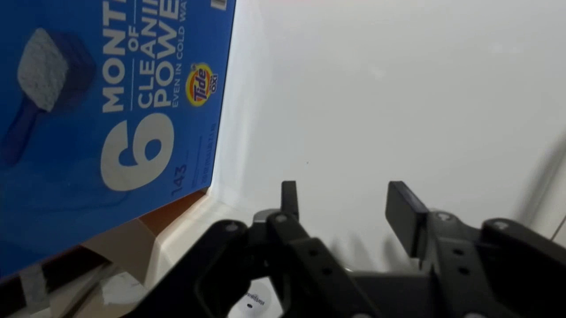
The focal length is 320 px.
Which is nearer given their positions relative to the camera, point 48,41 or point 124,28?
point 48,41

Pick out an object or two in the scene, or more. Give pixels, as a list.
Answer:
- pale round button [254, 300]

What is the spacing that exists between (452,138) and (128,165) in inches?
11.93

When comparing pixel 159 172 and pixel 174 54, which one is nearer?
pixel 174 54

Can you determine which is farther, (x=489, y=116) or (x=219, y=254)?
(x=489, y=116)

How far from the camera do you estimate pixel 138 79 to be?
10.96 inches

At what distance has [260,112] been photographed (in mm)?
390

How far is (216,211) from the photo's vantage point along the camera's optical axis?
0.43 metres

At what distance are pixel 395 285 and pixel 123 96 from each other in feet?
0.86

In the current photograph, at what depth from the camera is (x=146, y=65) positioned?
0.28 meters

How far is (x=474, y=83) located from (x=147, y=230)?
1.284 feet

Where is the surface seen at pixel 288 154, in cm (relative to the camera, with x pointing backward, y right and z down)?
(-38.5, 0.5, -0.7)

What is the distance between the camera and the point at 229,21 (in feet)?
1.21

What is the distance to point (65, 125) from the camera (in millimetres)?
238

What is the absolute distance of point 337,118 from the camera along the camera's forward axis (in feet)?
1.15

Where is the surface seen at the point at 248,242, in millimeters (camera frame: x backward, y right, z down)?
(-117, -13, 29)

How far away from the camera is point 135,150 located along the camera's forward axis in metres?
0.30

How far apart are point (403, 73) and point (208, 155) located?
248 millimetres
